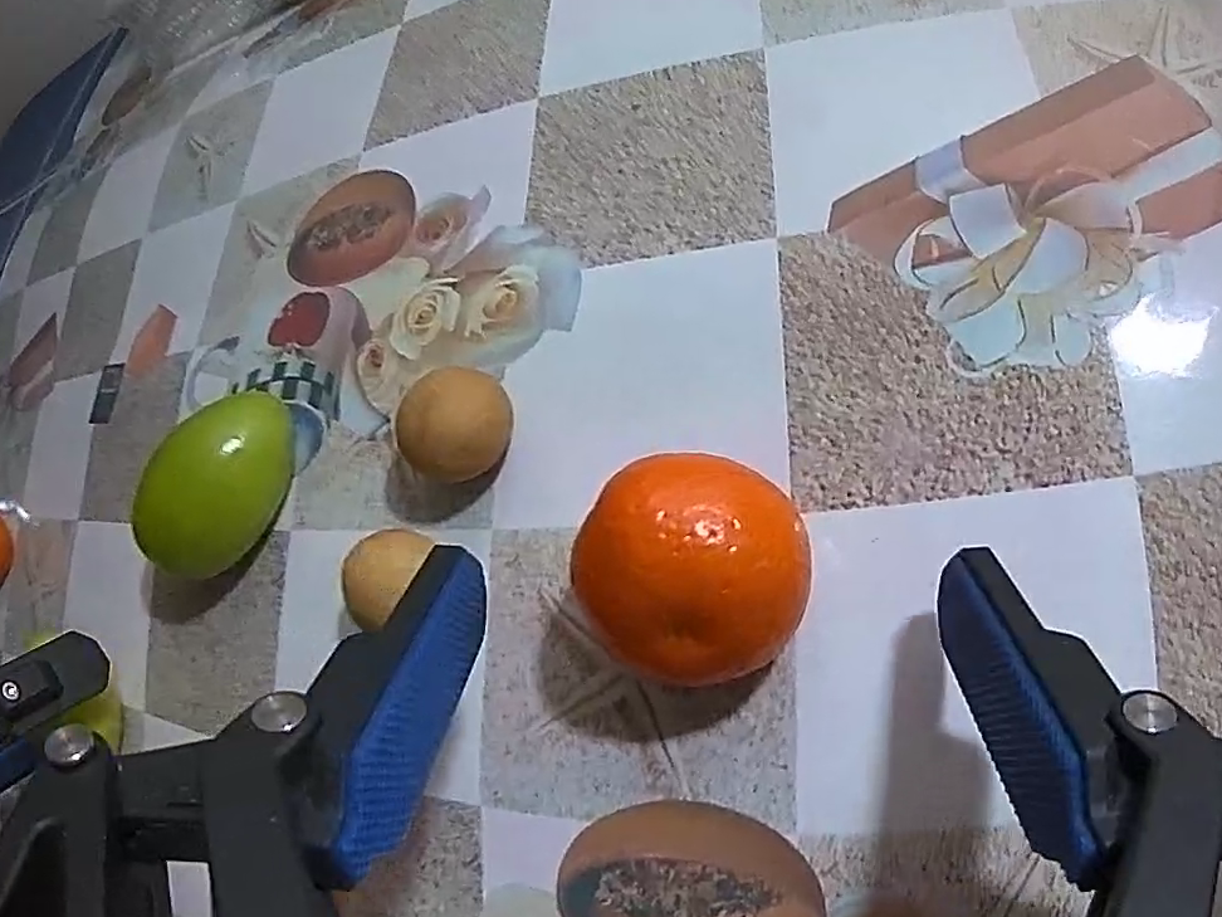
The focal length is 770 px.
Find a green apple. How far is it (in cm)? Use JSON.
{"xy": [216, 478], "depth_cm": 16.1}
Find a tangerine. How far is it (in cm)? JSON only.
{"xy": [692, 562], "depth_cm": 11.2}
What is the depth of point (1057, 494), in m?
0.130
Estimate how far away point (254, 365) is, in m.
0.209
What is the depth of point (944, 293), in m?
0.152
